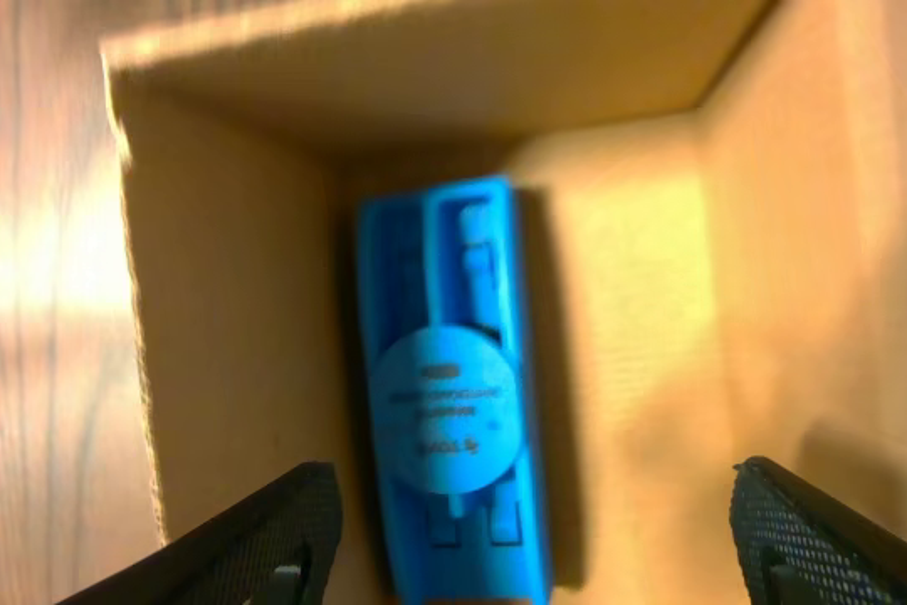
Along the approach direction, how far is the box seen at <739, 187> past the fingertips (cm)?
Around 8.5 cm.
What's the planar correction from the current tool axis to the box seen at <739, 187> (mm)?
Right 60 mm / up 36 mm.
